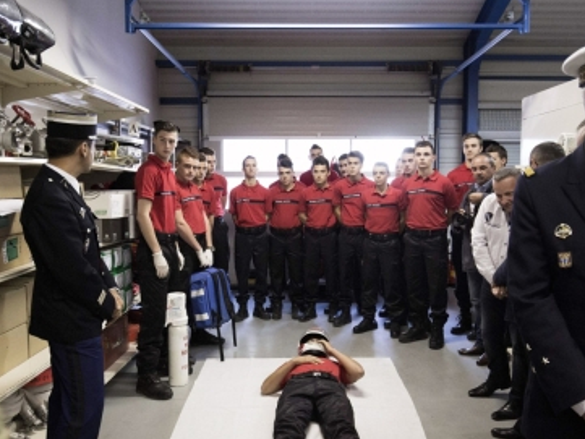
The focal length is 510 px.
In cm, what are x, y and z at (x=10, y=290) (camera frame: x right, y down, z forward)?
(-151, 38, 278)

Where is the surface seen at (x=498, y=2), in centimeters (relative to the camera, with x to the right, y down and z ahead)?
(284, -299, 689)

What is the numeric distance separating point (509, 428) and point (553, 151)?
1754 mm

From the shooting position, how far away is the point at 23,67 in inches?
112

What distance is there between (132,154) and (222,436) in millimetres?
2645

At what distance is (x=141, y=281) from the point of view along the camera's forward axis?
393 cm

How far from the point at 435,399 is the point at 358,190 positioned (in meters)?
2.84

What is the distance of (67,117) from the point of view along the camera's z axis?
242 centimetres

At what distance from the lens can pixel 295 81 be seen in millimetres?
8836

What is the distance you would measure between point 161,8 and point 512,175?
6.47 metres

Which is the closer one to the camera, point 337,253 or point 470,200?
point 470,200

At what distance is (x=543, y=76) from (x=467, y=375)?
261 inches

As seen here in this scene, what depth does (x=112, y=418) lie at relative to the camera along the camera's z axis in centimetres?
351

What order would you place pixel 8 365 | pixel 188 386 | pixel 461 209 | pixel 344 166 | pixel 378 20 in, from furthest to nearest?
pixel 378 20, pixel 344 166, pixel 461 209, pixel 188 386, pixel 8 365

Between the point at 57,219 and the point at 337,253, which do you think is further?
the point at 337,253

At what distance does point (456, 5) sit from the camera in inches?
301

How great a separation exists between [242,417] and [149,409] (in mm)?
753

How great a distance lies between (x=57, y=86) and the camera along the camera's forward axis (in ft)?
11.0

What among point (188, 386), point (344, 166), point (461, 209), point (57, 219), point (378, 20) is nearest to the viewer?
point (57, 219)

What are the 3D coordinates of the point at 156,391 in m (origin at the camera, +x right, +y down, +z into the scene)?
(-1.01, 1.28, 3.80)

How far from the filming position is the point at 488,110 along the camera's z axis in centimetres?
883

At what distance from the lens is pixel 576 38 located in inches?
330

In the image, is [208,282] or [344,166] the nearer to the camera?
[208,282]
